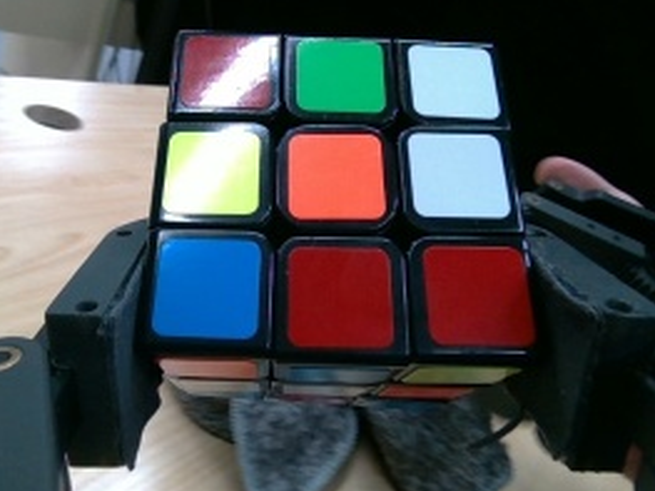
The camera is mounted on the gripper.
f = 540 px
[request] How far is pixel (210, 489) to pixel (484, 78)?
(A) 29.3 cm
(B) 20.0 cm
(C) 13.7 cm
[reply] (B)
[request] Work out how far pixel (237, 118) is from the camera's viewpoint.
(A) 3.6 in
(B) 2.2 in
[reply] (A)
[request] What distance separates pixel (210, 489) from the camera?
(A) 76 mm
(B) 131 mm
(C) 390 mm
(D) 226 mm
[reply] (D)
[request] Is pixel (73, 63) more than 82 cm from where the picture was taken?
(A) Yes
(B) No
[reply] (A)
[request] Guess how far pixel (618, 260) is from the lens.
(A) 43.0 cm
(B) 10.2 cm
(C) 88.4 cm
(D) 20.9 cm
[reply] (D)
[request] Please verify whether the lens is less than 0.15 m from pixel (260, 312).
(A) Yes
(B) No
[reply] (A)
